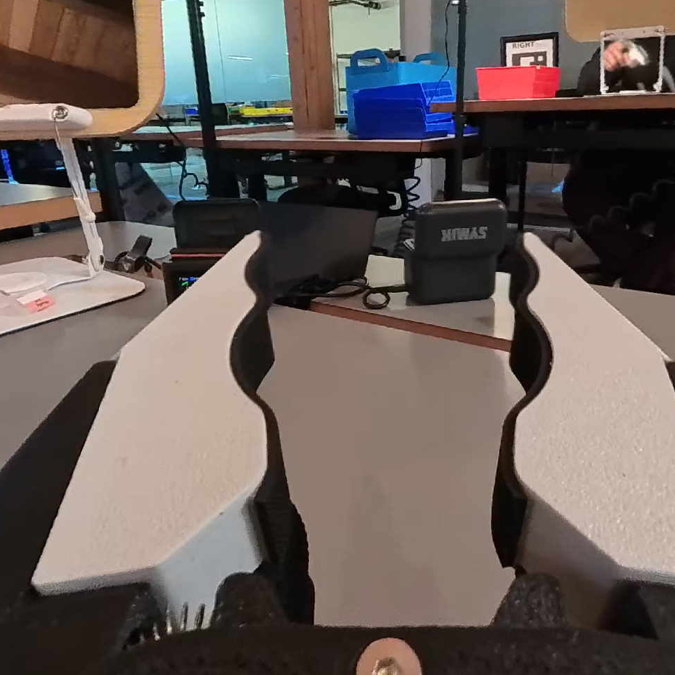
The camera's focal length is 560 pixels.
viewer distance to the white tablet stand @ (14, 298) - 52 cm
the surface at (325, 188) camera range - 264 cm
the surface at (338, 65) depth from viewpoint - 450 cm
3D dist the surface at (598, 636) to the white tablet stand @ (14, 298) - 56 cm
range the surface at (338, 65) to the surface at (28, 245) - 434 cm
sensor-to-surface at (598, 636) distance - 5 cm
